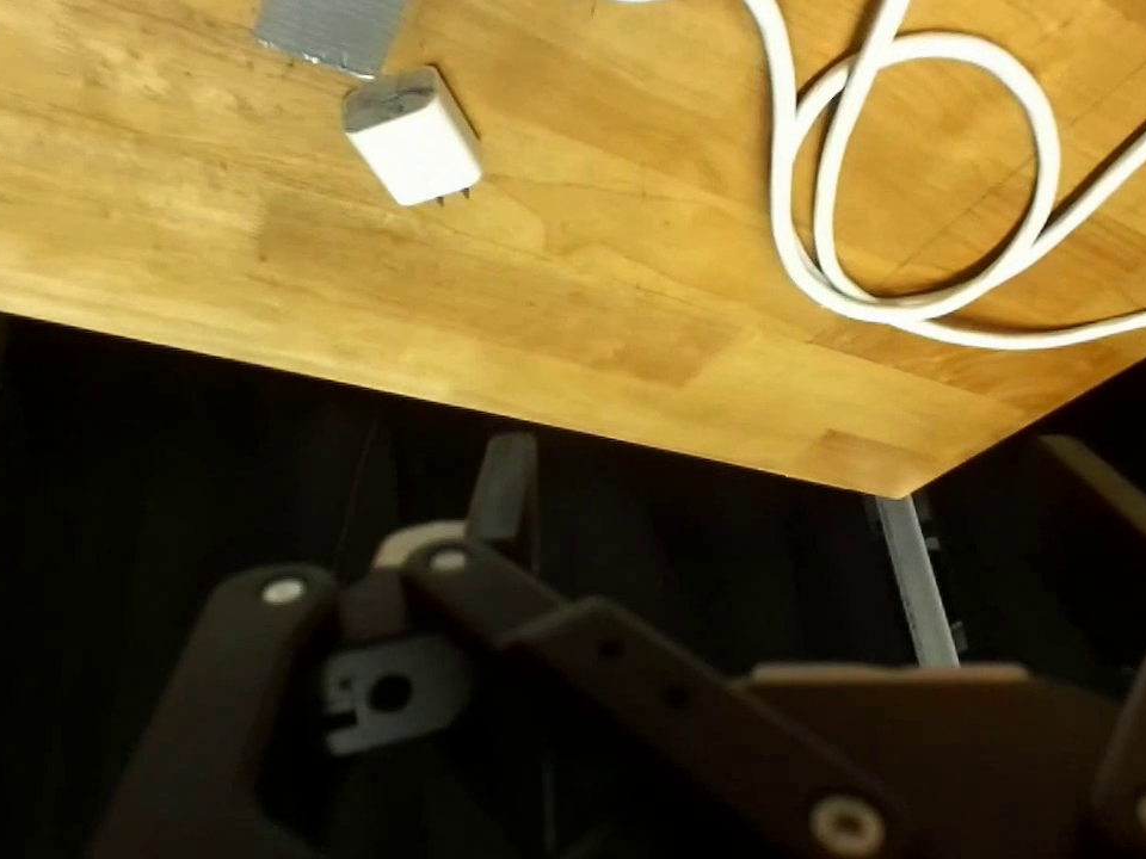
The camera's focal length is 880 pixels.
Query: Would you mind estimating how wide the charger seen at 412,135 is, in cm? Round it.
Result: approximately 4 cm
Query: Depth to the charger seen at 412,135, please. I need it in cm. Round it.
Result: approximately 35 cm
